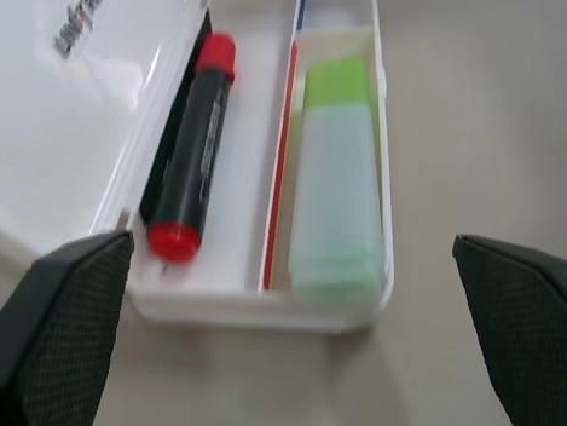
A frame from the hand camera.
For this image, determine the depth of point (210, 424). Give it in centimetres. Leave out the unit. 13.2
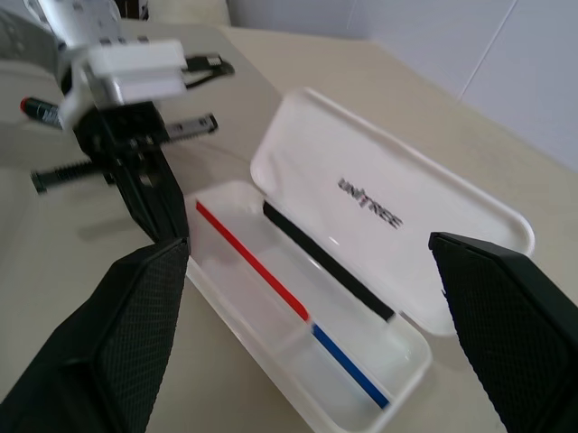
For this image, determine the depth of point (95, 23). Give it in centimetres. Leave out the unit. 21.1
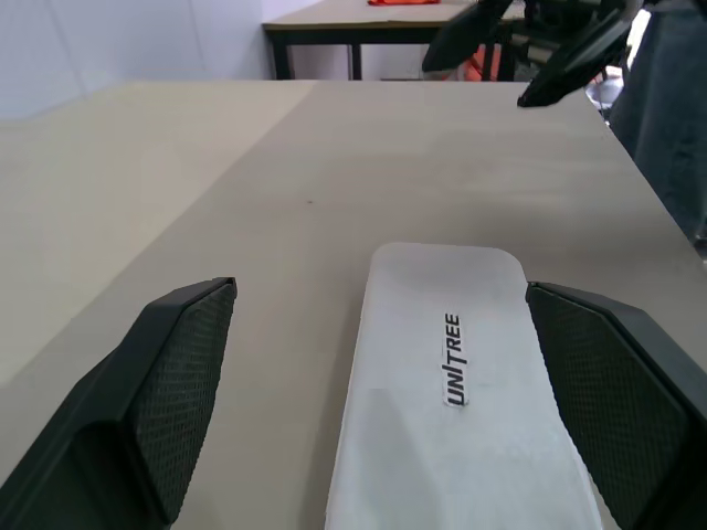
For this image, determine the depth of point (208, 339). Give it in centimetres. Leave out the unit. 8.4
